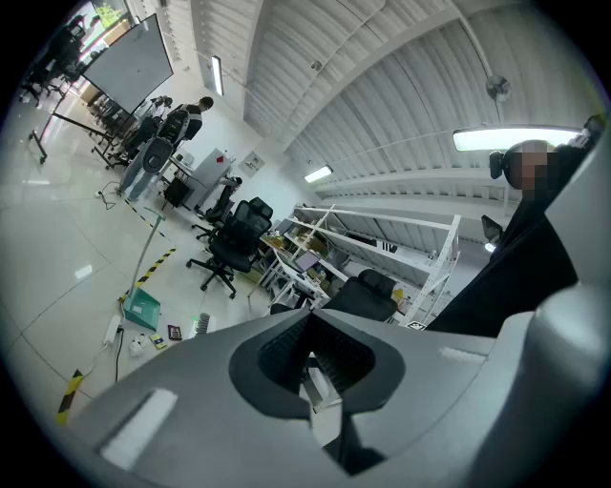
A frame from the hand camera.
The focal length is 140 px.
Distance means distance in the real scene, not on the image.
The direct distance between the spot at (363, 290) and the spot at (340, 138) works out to 2.68 metres.
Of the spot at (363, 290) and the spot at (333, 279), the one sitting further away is the spot at (333, 279).
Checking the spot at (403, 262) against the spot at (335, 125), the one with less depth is the spot at (403, 262).
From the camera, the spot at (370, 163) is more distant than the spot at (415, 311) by 1.58 metres.
